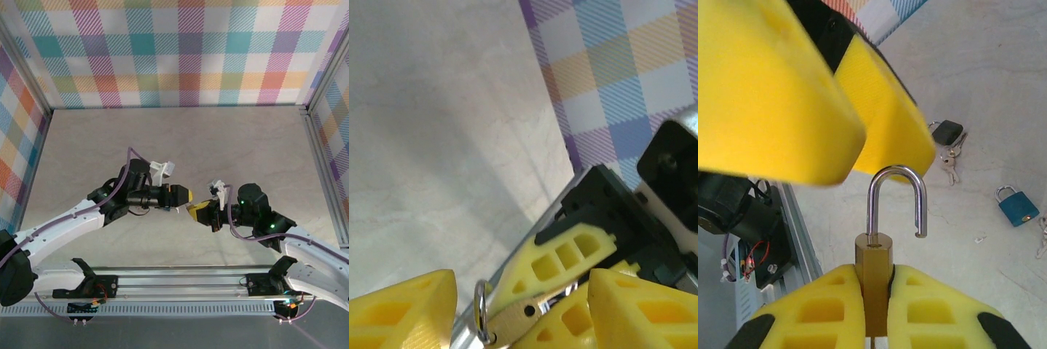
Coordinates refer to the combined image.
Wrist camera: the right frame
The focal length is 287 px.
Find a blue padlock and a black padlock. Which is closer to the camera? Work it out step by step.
Blue padlock: at (1019, 205), depth ≈ 25.2 cm
Black padlock: at (946, 132), depth ≈ 35.2 cm
Comparison: 25.2 < 35.2
Closer: blue padlock
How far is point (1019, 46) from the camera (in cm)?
38.8
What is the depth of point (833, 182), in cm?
6.1
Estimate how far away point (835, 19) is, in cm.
12.2
